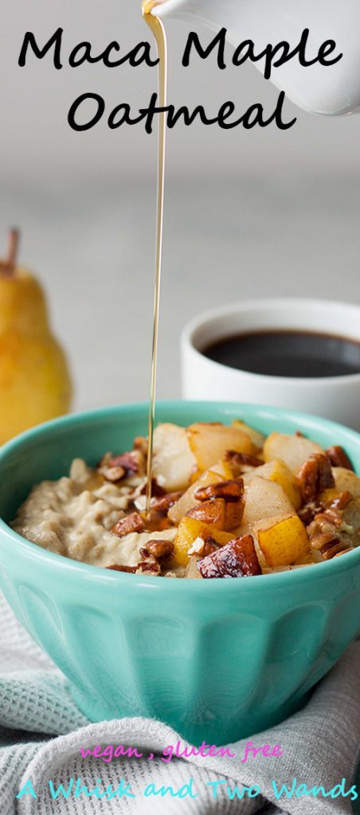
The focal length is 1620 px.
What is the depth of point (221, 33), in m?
0.55
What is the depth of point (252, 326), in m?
0.75
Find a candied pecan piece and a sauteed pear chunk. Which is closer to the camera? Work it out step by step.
Candied pecan piece: pixel (232, 560), depth ≈ 51.2 cm
Sauteed pear chunk: pixel (172, 457), depth ≈ 60.3 cm
Comparison: 51.2 < 60.3
Closer to the camera: candied pecan piece
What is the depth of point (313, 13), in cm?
52.9
